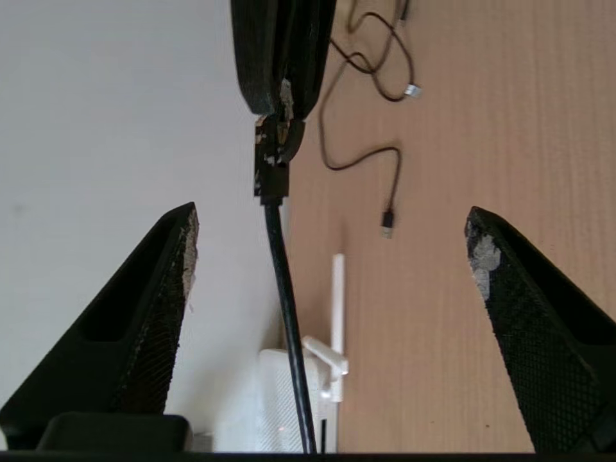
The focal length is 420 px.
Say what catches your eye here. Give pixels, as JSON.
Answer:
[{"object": "router", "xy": [287, 398]}]

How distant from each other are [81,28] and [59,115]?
0.341ft

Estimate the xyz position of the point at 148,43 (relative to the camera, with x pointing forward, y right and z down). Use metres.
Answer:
(0.503, -0.193, -0.226)

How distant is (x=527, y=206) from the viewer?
353mm

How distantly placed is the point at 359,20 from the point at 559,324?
54.3 centimetres

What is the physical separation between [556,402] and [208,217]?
488 millimetres

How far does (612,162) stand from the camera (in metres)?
0.314

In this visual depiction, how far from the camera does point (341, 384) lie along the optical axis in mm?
464

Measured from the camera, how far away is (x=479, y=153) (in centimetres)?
39.1

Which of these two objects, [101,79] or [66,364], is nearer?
[66,364]

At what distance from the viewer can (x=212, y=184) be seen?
0.540 meters

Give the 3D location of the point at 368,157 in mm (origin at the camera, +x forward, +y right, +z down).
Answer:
(495, 70, -86)

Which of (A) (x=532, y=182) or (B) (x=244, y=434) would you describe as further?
(B) (x=244, y=434)

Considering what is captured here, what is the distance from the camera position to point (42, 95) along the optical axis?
1.406ft

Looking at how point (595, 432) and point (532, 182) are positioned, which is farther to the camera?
point (532, 182)

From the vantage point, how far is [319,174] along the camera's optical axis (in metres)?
0.554

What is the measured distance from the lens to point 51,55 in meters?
0.437

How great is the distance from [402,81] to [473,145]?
127 millimetres
